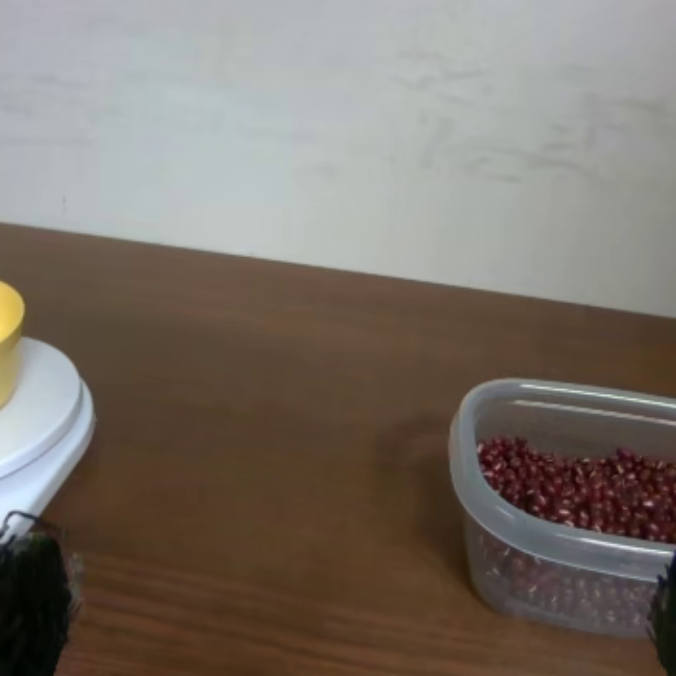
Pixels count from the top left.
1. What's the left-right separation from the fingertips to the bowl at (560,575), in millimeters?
Right by 79 mm.
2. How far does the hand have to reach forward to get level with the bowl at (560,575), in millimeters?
About 125 mm.
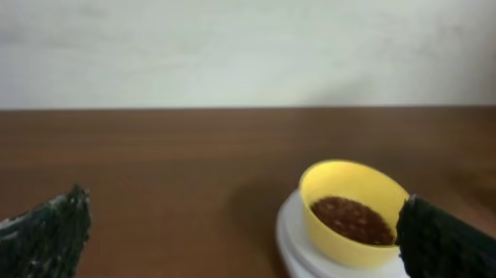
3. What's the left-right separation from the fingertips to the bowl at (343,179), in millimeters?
Right by 113 mm.
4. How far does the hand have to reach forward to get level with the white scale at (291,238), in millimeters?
About 174 mm.
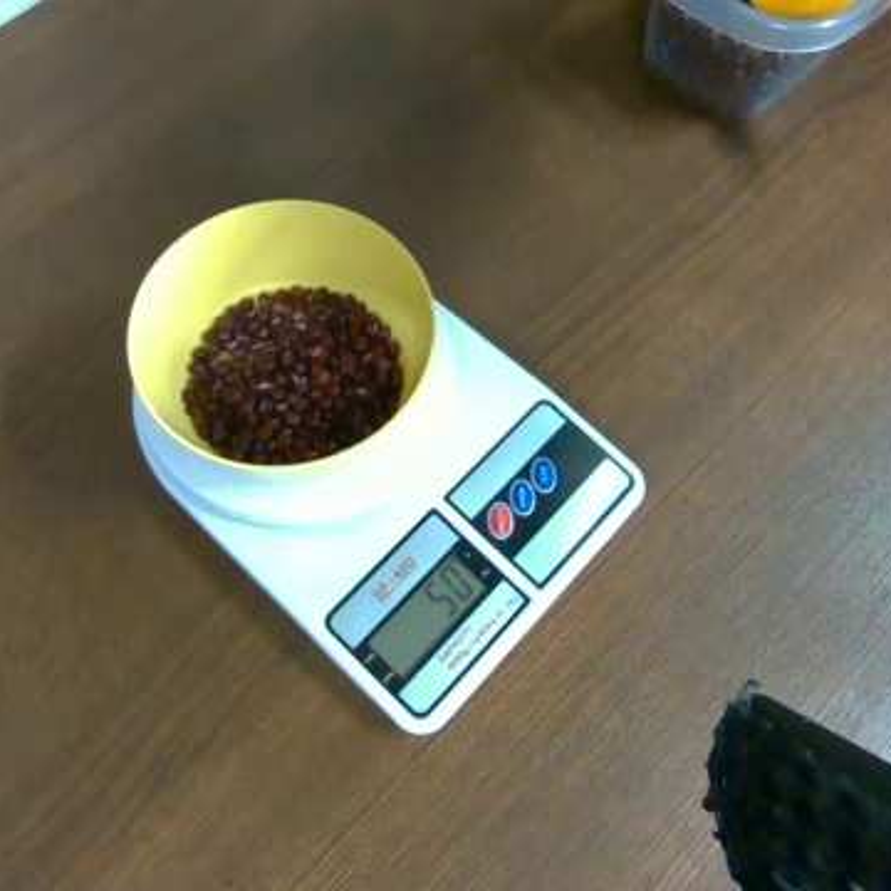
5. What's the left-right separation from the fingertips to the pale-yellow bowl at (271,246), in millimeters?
Left by 35 mm.
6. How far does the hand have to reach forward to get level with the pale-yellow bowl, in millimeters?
About 278 mm.
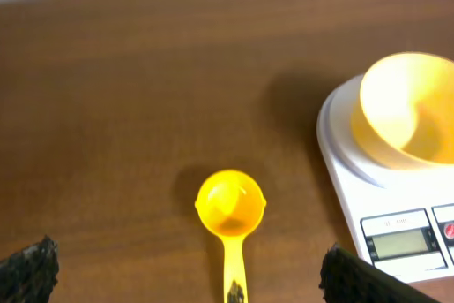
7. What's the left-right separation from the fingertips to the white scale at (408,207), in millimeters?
Right by 213 mm.
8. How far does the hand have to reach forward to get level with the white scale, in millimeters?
About 162 mm.
